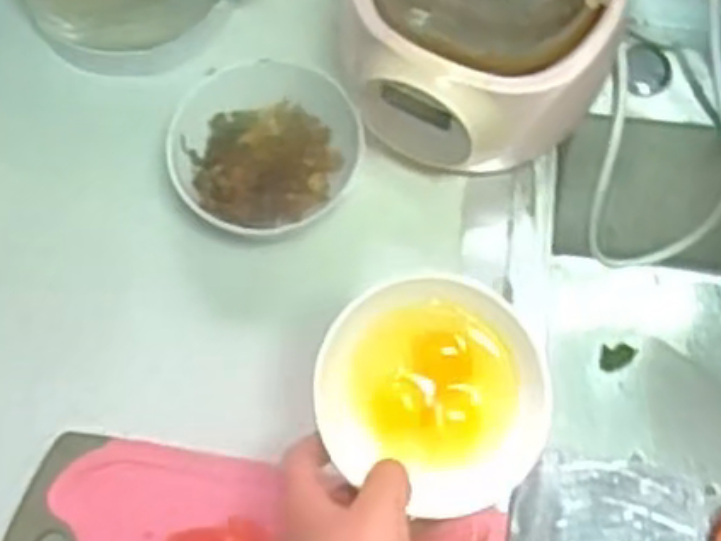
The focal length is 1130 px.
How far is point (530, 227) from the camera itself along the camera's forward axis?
693 millimetres

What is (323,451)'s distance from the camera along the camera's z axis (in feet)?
1.767

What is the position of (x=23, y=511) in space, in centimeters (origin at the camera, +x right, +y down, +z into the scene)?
(-18.3, 13.0, 62.9)

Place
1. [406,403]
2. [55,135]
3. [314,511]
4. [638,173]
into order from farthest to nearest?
1. [638,173]
2. [55,135]
3. [406,403]
4. [314,511]

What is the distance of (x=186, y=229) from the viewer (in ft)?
2.266

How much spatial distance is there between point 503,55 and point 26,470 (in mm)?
348

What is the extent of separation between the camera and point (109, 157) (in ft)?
2.320

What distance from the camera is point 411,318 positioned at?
0.586 meters

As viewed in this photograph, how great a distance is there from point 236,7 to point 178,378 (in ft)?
0.838

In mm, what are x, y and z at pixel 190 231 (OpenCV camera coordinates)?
(-104, -24, 691)

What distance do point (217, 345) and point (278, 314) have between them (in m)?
0.040

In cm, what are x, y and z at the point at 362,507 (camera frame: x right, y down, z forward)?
(0.1, 10.3, 50.4)

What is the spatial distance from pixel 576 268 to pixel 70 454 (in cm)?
43.3

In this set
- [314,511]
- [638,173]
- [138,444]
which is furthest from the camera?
[638,173]

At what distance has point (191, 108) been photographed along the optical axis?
0.681 meters

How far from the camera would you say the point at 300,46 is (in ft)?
2.444

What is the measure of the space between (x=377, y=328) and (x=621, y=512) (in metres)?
0.168

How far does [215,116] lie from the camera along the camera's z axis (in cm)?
68.5

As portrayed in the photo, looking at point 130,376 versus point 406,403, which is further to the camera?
point 130,376

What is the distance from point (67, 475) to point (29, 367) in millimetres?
71

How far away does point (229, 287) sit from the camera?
26.69 inches

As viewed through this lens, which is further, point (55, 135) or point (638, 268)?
point (638, 268)

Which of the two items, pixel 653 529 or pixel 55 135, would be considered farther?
pixel 55 135
